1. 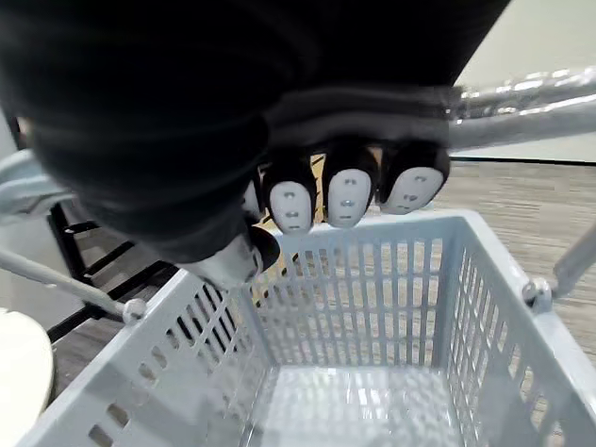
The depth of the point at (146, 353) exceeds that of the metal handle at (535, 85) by 12 cm.
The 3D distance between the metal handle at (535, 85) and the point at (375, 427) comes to 33 cm.
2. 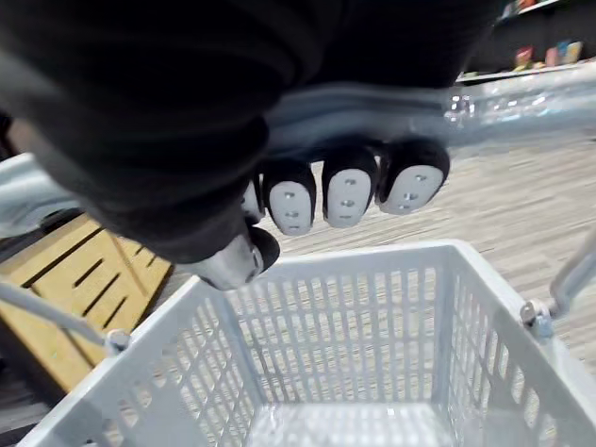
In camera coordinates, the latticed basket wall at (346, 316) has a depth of 29 cm.
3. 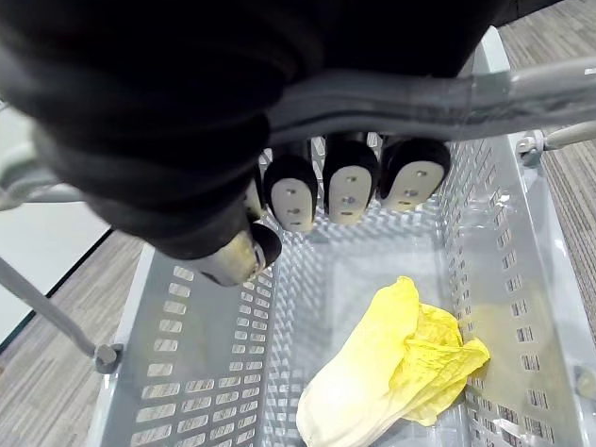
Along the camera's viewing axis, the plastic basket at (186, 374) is 22 cm out.
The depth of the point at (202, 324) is 24 cm.
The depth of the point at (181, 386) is 21 cm.
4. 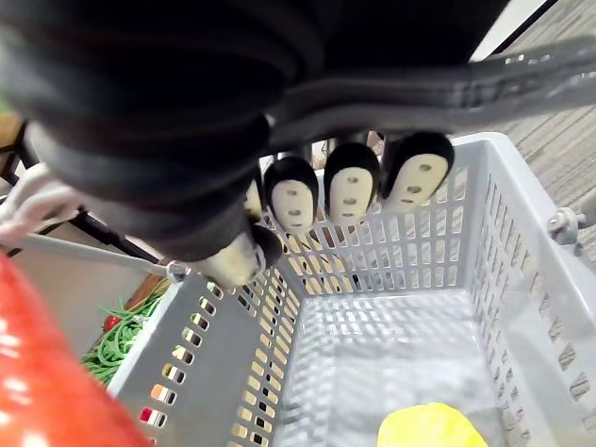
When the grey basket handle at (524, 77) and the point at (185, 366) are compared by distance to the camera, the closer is the grey basket handle at (524, 77).
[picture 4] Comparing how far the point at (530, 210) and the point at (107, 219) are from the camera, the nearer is the point at (107, 219).
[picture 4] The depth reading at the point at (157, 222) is 6 cm.
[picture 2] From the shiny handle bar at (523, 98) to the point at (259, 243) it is 8 cm.
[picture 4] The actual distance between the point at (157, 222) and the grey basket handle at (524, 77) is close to 9 cm.
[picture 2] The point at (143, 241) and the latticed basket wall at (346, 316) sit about 25 cm from each other.
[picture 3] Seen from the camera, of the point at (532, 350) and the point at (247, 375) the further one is the point at (247, 375).
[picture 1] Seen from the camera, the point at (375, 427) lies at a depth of 29 cm.
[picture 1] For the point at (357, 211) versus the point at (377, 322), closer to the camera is the point at (357, 211).
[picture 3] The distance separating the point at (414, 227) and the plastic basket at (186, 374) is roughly 29 cm.
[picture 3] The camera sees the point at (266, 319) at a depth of 34 cm.
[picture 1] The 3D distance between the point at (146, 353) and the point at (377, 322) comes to 24 cm.
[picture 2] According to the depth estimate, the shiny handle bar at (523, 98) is 7 cm from the camera.
